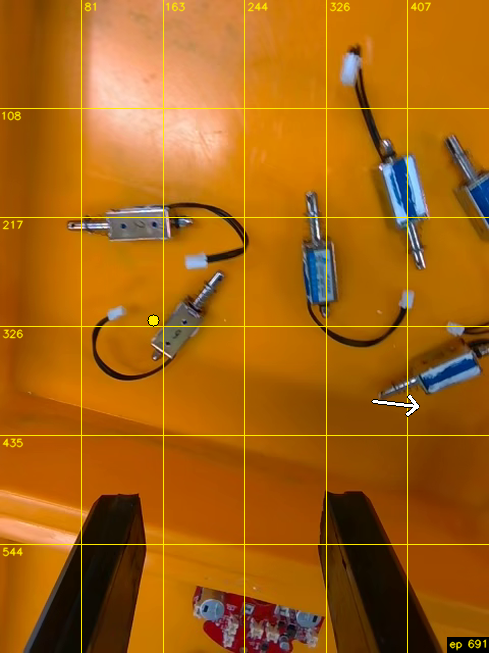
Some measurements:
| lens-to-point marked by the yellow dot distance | 22 cm |
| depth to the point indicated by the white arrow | 23 cm |
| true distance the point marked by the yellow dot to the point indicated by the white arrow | 16 cm |
